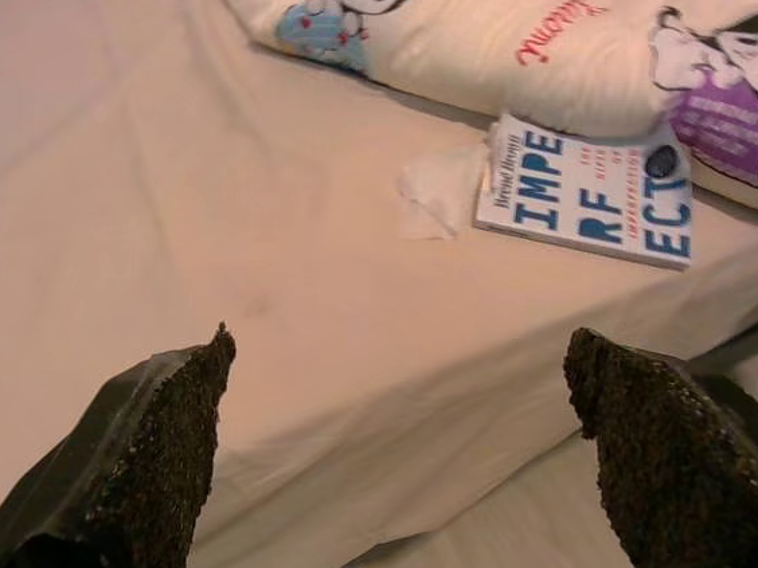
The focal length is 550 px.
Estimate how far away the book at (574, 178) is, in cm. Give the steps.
Physical size ≈ 19.9 cm
Edge pixels: (488, 163), (689, 200)
Size in the image = √((689 − 488)² + (200 − 163)²) = 204 px
Distance = focal length × physical size / size in the image = 550 × 19.9 / 204 = 53.7 cm
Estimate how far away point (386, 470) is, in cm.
52.0
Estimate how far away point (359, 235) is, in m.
0.535
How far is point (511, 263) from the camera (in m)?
0.514
